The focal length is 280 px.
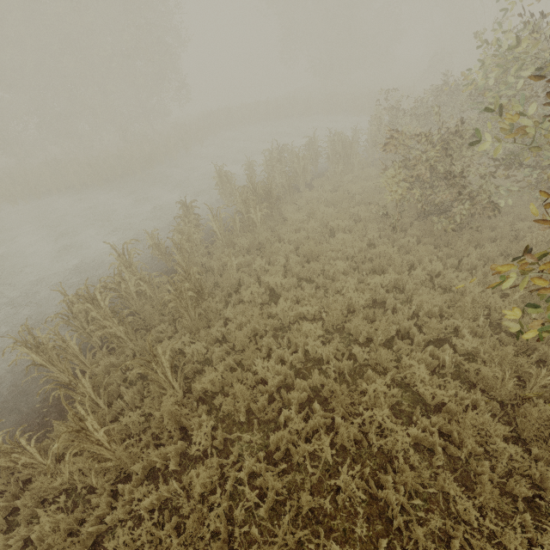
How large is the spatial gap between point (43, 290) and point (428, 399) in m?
12.4

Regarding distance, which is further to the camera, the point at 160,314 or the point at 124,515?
the point at 160,314

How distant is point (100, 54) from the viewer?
64.2 feet

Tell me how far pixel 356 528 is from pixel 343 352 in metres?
2.90

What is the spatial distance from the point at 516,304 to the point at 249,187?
856 centimetres

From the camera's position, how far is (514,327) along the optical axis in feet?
9.55

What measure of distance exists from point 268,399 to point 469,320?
15.5ft

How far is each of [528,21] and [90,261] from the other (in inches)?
569

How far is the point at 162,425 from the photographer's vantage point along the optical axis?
16.2 feet

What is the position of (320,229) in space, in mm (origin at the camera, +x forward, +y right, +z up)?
(9773, 1634, 1634)

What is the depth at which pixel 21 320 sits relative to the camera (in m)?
8.85

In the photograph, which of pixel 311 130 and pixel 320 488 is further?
pixel 311 130

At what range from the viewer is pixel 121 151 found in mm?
20531

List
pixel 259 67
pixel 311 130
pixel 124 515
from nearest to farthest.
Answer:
1. pixel 124 515
2. pixel 311 130
3. pixel 259 67

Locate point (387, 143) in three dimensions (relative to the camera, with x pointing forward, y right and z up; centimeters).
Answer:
(776, 316, 370)

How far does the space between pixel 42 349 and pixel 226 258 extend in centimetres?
453

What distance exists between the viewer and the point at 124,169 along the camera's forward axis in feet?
67.9

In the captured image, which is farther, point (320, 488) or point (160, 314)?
point (160, 314)

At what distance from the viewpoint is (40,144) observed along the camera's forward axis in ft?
82.0

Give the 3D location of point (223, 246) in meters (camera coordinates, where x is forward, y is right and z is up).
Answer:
(9.63, -1.82, 1.01)

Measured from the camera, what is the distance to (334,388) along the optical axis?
4965 millimetres

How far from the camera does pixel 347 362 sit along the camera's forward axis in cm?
554

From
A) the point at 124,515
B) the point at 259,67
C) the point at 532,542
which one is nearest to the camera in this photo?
the point at 532,542
